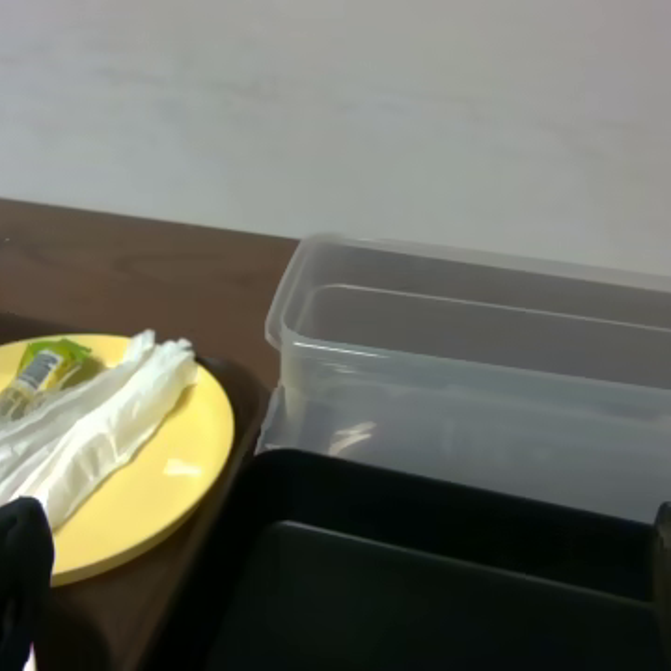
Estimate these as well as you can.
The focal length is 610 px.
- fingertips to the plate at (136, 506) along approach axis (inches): 7
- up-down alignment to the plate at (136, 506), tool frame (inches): down by 5
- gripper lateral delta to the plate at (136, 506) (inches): left by 4
